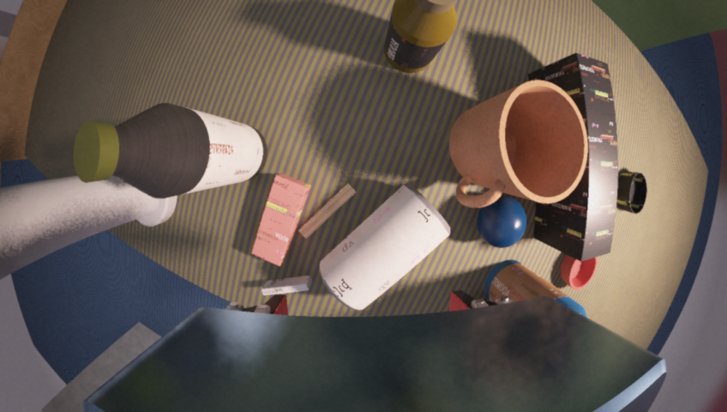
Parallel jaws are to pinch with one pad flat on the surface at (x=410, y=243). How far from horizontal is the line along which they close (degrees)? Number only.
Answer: 86
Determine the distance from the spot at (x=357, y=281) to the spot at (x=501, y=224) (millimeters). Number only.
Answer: 149
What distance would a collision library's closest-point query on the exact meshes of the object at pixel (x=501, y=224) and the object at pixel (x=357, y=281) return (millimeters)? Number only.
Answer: 38
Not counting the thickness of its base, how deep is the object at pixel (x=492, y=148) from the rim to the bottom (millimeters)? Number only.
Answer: 112
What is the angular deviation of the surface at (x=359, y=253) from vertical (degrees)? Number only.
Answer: 53
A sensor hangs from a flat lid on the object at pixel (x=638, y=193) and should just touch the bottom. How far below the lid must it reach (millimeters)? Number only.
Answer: 27
